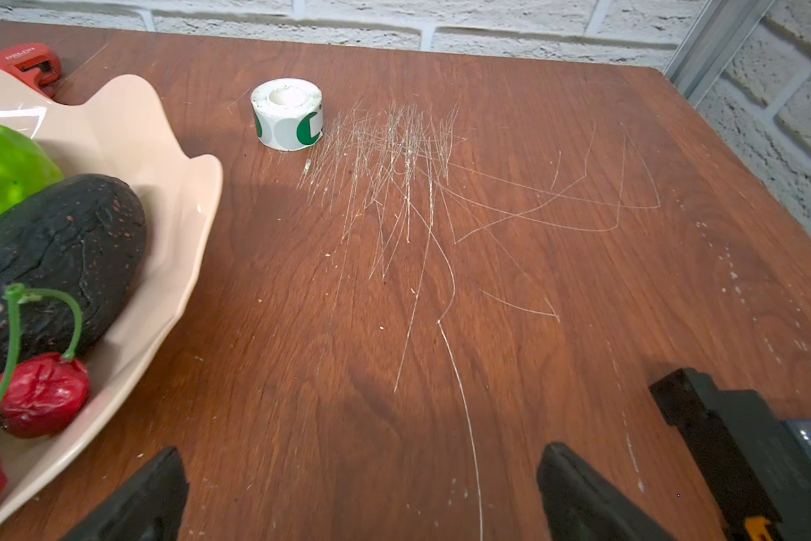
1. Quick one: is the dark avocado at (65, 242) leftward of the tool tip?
yes
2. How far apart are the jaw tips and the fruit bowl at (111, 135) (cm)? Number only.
21.7
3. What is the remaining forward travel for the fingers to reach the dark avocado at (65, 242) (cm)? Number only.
7.1
